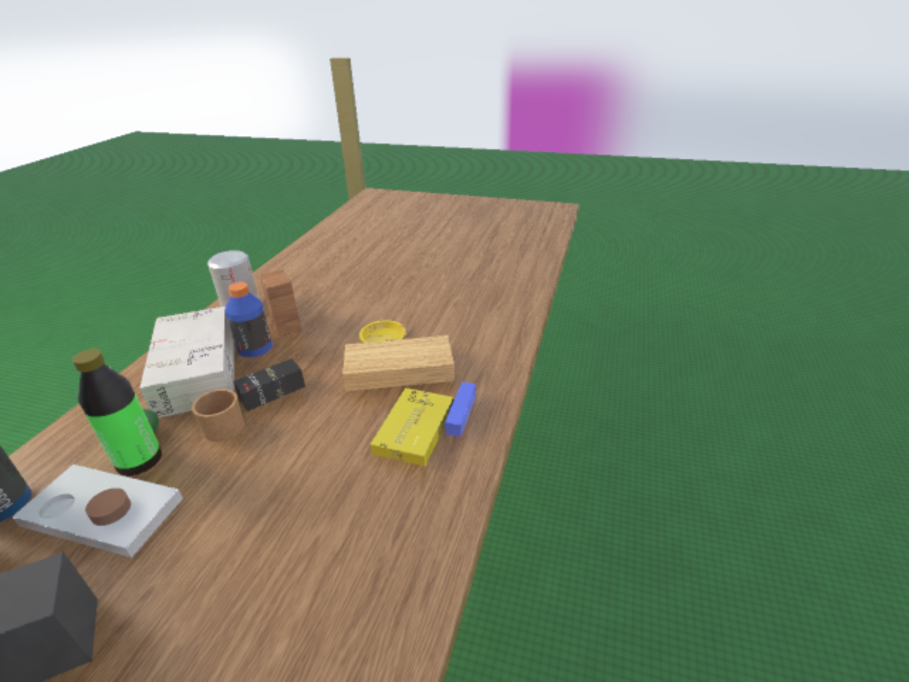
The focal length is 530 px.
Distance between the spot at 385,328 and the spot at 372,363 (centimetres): 15 centimetres
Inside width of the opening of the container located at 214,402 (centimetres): 5 centimetres
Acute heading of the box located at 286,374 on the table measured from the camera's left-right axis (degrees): 38°
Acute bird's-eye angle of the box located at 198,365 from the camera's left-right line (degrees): 71°
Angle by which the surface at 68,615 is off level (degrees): 90°
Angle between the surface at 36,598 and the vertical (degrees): 90°
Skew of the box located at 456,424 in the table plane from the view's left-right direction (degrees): 75°
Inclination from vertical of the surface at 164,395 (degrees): 0°
